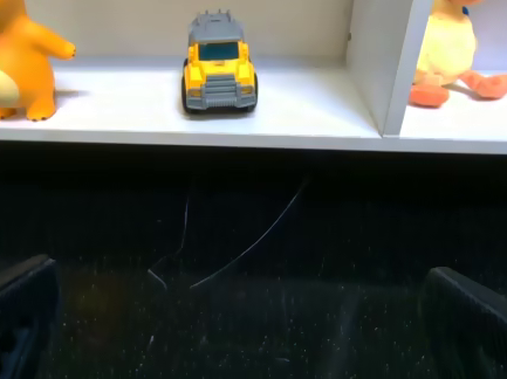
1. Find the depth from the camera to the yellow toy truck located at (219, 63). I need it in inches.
11.9
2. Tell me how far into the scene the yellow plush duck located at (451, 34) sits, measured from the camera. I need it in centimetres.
32.4
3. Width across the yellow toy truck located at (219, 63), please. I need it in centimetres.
5.4
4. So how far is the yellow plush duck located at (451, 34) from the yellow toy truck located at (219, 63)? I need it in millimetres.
203
